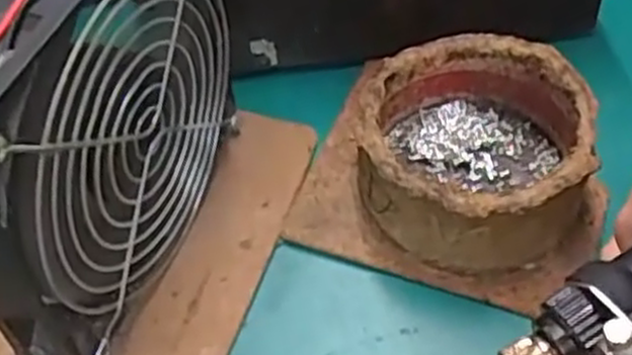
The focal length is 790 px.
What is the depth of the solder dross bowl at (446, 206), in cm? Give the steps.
Opposite edges: (357, 156), (598, 156)
Actual span ~ 8.8 cm
Apparent span = 598 - 357 = 241 px
Depth = focal length * actual span / apparent span = 790 * 8.8 / 241 = 28.8 cm
